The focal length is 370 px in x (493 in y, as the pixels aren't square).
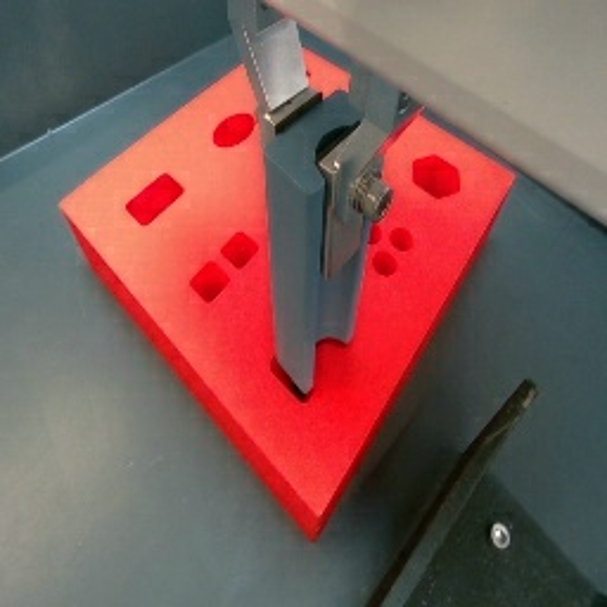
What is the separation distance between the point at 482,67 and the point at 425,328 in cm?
15.1

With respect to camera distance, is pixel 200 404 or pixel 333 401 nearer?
pixel 333 401

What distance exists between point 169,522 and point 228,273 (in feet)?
0.36

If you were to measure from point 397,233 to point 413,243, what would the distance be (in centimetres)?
1.2

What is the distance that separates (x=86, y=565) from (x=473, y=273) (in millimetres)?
293

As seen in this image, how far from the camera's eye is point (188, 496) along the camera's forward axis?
0.21m

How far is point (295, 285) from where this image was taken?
14.3 centimetres

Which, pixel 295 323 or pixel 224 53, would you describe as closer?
pixel 295 323

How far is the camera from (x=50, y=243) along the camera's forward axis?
297 millimetres

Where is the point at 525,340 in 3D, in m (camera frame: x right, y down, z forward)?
(0.162, 0.020, 0.261)

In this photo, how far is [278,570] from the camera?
19.6 centimetres

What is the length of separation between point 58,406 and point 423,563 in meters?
0.22

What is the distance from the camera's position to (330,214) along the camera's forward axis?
12.4 centimetres

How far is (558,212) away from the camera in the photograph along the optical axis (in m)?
0.32

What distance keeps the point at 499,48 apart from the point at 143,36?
0.42 metres

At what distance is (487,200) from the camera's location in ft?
0.82

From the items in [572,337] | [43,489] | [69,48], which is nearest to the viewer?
[43,489]

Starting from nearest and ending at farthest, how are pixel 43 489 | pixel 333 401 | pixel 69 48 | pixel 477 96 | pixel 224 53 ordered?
1. pixel 477 96
2. pixel 333 401
3. pixel 43 489
4. pixel 69 48
5. pixel 224 53

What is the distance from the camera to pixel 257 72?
0.393 feet

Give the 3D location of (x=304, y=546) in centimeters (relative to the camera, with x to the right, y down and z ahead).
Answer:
(0.4, 10.0, 20.1)

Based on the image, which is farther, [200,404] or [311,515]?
[200,404]

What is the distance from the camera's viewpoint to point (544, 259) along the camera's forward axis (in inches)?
11.55

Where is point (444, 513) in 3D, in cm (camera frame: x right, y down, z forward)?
(6.3, 6.7, 15.6)
